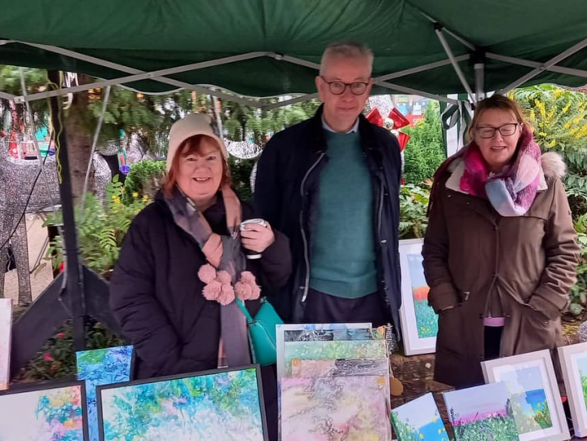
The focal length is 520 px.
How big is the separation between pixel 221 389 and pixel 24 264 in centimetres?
332

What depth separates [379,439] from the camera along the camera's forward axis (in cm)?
145

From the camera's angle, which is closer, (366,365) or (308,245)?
(366,365)

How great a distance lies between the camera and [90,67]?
7.06 feet

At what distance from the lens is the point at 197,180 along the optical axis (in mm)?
1525

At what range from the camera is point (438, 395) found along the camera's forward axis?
3.70 m

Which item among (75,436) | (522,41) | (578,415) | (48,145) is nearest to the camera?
(75,436)

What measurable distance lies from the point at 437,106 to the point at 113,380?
4862mm

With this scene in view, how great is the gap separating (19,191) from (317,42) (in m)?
3.12

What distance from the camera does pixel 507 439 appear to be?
5.04 feet

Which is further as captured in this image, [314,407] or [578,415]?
[578,415]

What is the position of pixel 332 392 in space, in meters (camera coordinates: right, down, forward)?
(0.11, 0.49, 1.47)

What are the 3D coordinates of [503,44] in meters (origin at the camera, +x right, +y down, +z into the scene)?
(0.92, -0.77, 2.25)

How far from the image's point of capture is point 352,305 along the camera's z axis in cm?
188

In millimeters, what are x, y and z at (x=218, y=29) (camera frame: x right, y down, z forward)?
(-233, -597, 1633)

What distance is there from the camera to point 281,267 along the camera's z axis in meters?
1.64

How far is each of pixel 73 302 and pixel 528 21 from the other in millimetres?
2241

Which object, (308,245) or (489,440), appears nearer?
(489,440)

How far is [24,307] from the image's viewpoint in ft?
13.5

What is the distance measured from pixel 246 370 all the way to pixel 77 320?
1331 millimetres

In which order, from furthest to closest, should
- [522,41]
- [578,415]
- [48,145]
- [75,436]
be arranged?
[48,145] → [522,41] → [578,415] → [75,436]

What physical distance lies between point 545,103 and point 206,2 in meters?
4.45

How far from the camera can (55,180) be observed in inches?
165
